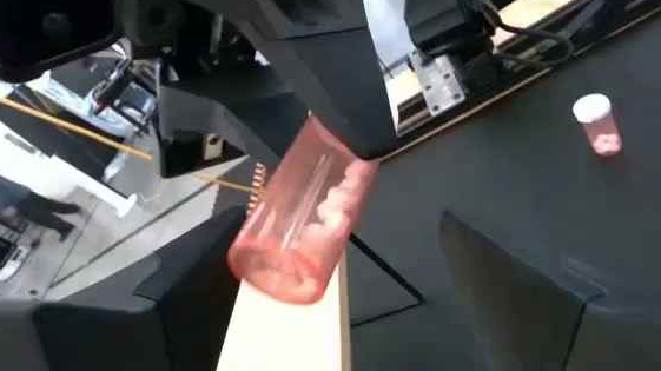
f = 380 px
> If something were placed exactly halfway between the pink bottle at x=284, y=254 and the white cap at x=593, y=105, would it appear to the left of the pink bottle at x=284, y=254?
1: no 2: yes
1
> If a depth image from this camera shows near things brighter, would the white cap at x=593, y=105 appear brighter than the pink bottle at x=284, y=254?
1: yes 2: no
2
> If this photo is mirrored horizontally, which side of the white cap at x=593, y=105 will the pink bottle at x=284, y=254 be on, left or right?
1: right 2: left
1
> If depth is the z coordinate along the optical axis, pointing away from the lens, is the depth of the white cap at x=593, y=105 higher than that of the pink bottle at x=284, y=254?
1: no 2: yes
2
